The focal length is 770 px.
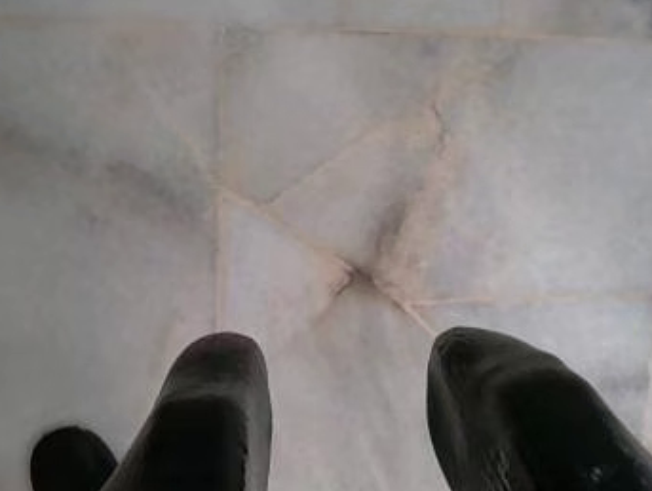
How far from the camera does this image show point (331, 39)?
72.4cm

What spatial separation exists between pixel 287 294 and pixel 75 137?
23.4 centimetres

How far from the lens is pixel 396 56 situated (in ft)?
2.40

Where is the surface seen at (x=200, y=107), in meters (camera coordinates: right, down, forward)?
(-0.113, -0.123, 0.695)

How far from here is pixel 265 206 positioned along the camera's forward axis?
0.69 meters

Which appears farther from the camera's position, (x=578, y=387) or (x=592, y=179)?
(x=592, y=179)

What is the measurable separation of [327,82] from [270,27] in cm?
7.3

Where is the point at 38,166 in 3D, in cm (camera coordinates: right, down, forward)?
(-25.3, -6.9, 66.5)

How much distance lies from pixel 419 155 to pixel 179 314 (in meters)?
0.26

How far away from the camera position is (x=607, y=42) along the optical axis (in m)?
0.76

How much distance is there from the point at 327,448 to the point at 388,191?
236 mm

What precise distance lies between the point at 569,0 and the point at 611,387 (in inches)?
14.40

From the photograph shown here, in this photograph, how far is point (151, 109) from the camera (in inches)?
27.10

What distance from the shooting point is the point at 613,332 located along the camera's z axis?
716mm

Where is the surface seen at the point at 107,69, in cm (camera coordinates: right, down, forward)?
(-19.7, -15.7, 68.9)

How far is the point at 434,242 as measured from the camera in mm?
705

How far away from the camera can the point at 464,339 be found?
10.2cm

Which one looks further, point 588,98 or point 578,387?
point 588,98

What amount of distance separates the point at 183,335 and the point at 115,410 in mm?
86

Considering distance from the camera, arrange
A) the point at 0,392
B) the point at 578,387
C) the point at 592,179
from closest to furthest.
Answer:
1. the point at 578,387
2. the point at 0,392
3. the point at 592,179

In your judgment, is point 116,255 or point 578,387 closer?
point 578,387

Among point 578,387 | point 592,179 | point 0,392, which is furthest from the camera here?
point 592,179

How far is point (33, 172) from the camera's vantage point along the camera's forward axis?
0.66 meters
